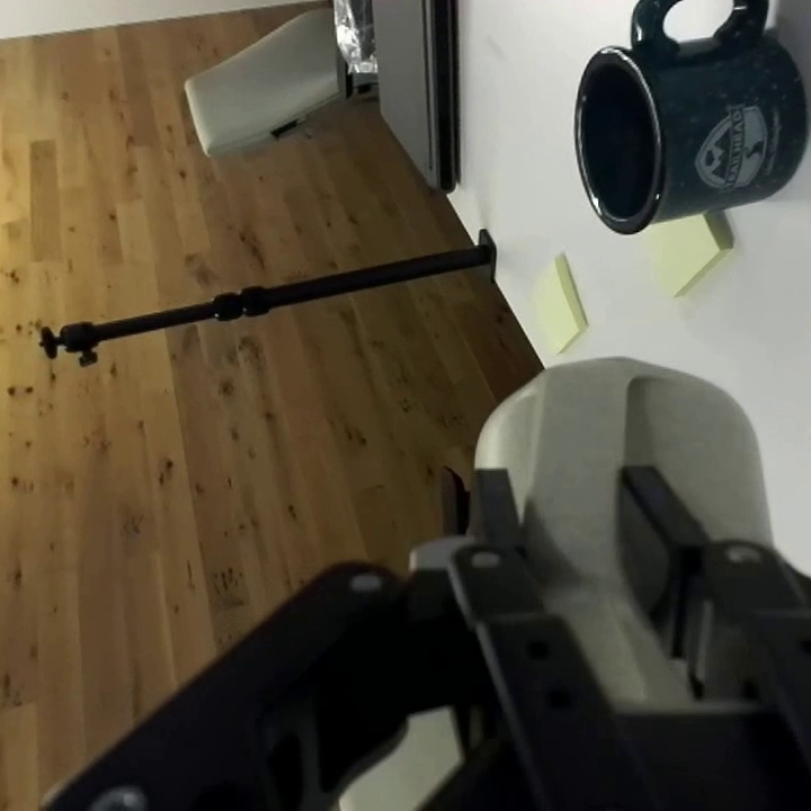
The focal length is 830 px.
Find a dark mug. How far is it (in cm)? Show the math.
Location: (689, 108)
Endpoints: (576, 132), (798, 74)
Size in pixels = sqrt((798 - 576)^2 + (132 - 74)^2) = 229 px
Real size ≈ 12.5 cm
Depth = focal length * real size / size in pixels = 830 * 12.5 / 229 = 45.3 cm
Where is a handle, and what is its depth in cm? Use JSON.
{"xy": [739, 32], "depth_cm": 43.5}
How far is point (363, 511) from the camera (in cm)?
180.0
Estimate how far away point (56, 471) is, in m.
1.826
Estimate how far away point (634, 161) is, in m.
0.488
